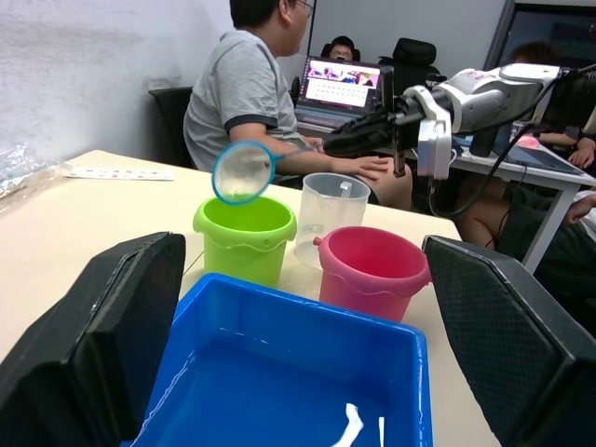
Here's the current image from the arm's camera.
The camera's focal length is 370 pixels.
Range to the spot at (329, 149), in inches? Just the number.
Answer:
16.9
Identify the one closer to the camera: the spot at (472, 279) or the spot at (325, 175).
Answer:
spot at (472, 279)
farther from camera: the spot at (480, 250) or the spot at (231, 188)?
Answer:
spot at (231, 188)
